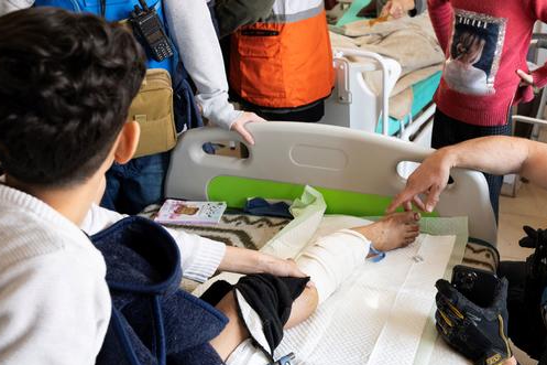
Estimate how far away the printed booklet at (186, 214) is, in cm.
199.0
